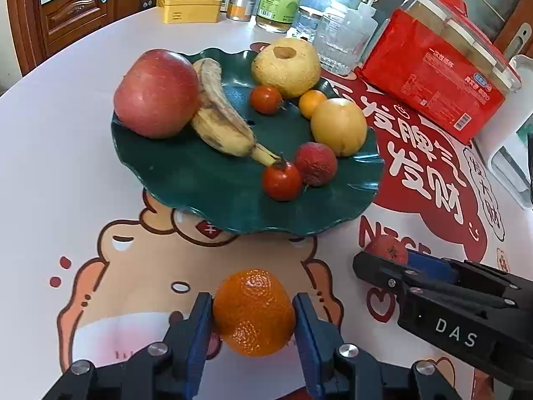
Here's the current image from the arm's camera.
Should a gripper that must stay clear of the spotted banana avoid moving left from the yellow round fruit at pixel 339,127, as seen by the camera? yes
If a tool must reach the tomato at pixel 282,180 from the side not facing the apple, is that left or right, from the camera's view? right
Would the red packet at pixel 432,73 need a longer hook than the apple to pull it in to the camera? yes
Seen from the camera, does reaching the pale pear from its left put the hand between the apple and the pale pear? yes
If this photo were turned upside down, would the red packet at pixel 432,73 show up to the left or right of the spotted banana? left
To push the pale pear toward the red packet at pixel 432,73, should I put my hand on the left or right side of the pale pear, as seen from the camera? left
